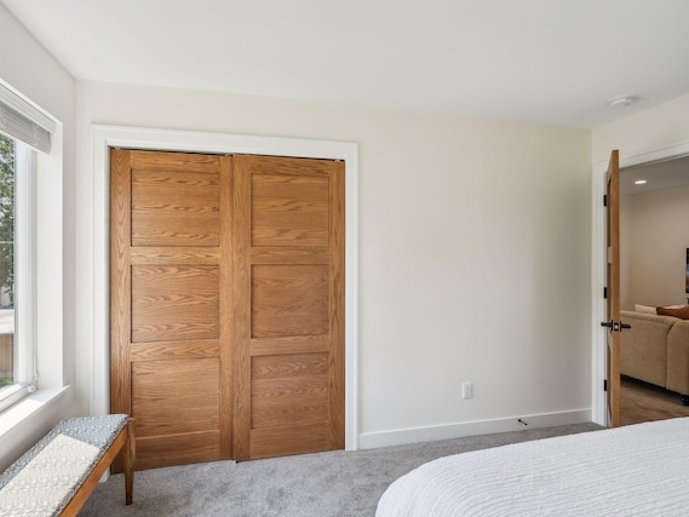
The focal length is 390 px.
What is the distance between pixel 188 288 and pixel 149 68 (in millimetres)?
1292

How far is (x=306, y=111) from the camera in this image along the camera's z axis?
2.64 m

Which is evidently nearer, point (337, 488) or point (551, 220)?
point (337, 488)

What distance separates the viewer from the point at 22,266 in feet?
6.61

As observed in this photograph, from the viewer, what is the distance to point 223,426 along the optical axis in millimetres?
2521

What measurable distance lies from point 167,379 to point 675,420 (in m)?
2.62

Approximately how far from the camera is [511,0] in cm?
163

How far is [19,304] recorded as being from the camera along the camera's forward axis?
6.55ft

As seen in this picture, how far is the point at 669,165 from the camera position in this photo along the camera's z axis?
14.9 feet

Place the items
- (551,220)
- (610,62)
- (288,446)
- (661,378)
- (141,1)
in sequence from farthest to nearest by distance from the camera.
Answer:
(661,378) → (551,220) → (288,446) → (610,62) → (141,1)

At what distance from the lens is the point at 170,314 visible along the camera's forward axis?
2.44 metres

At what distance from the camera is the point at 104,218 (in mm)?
2315

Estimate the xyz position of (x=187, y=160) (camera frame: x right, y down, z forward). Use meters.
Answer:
(-0.99, -0.62, 2.46)

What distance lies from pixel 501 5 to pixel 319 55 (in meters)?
0.90

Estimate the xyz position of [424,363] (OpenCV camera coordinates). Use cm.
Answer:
(58, 76, 284)

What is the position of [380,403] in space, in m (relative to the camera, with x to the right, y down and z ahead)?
(0.25, 1.02, 2.76)

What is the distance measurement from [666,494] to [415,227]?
6.46 ft

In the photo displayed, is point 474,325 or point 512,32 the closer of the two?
point 512,32

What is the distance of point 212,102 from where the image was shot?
8.18 feet

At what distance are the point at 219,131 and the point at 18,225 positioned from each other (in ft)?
3.92

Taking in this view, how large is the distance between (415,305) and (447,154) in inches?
44.8

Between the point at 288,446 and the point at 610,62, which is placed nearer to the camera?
the point at 610,62

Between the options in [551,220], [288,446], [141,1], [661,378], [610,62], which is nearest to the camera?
[141,1]
